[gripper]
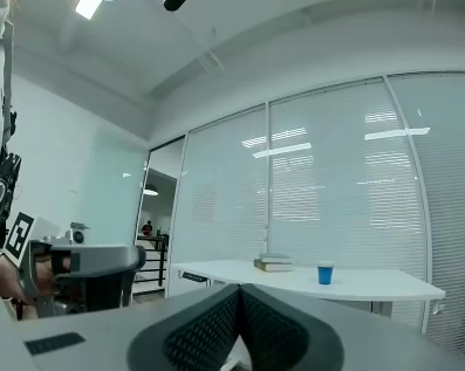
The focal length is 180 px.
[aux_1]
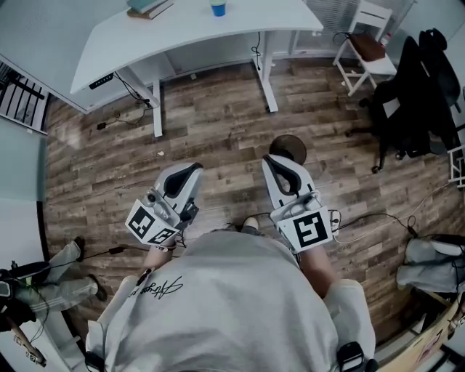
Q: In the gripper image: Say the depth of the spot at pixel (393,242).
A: 0.80 m
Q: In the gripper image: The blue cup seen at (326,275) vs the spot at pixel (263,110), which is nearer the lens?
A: The blue cup seen at (326,275)
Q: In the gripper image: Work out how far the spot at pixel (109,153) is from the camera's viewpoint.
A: 2.26 m
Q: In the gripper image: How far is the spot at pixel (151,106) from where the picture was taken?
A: 2.91 m
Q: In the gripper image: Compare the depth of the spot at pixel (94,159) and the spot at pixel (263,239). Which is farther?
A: The spot at pixel (94,159)
